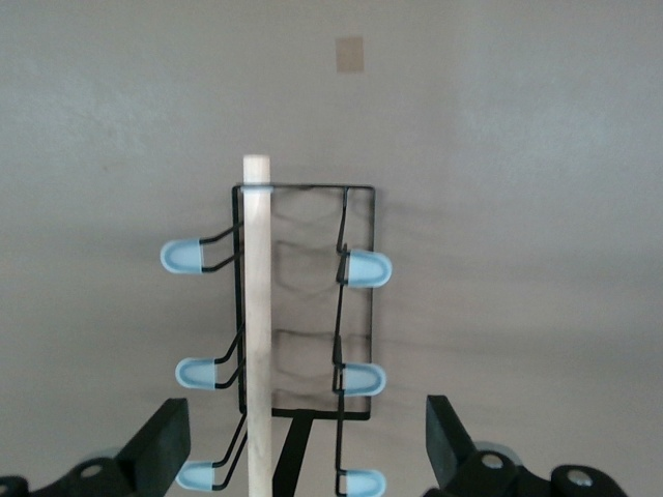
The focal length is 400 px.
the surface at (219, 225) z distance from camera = 15.0 inches.
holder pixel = (366, 268)
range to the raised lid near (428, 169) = Can't see any raised lid.
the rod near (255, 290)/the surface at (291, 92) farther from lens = The surface at (291, 92).
